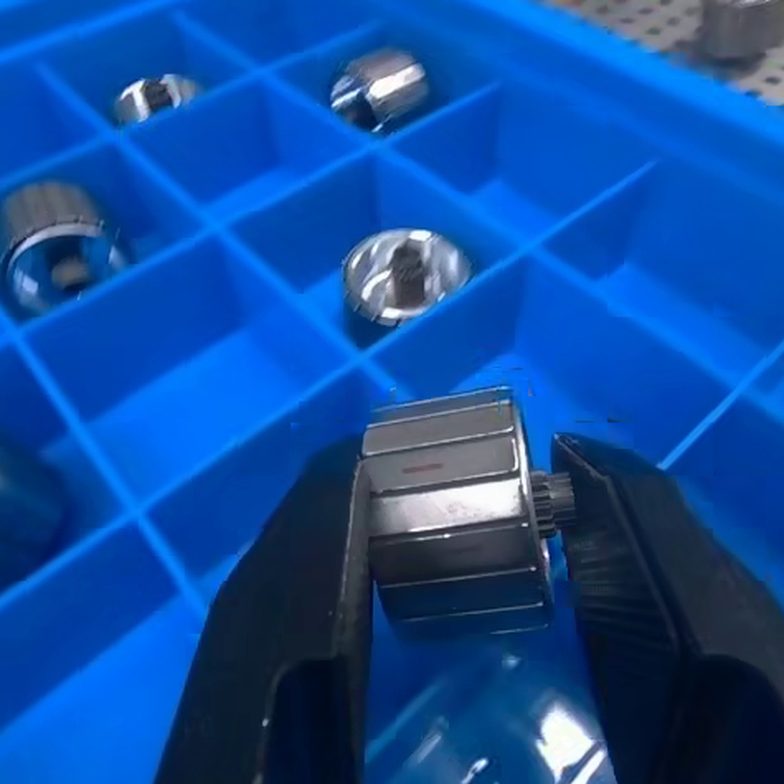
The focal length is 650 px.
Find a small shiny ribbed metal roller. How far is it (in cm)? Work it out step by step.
Pixel: (60, 248)
Edges: (3, 263), (103, 218)
Span in the image = √((103 − 3)² + (263 − 218)²) = 110 px
Physical span ≈ 2.8 cm
Distance = focal length × physical span / span in the image = 650 × 2.8 / 110 = 16.5 cm
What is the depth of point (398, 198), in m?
0.181
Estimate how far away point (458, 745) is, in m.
0.116
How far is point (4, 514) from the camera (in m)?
0.129
